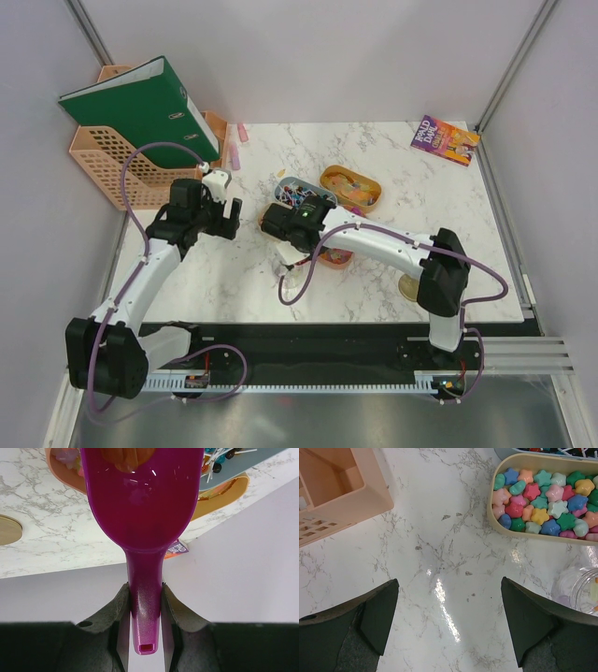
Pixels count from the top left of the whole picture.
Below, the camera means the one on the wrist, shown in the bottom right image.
Which sits closer to the camera, the marble tabletop @ [439, 541] or the tan tray @ [497, 525], in this frame? -> From the camera's viewpoint, the closer of the marble tabletop @ [439, 541] and the tan tray @ [497, 525] is the tan tray.
Point [400, 543] — depth? Use m. Round it. -> Point [400, 543] appears at a camera distance of 0.28 metres.
Quick one: depth of point [305, 565]? Use m. Round it. -> Seen from the camera, point [305, 565] lies at a depth of 0.29 metres.
Any idea how far point [469, 480] is from point [424, 461]? Use m. Round it. -> A string stretched from point [469, 480] to point [424, 461] would measure 0.08 metres.
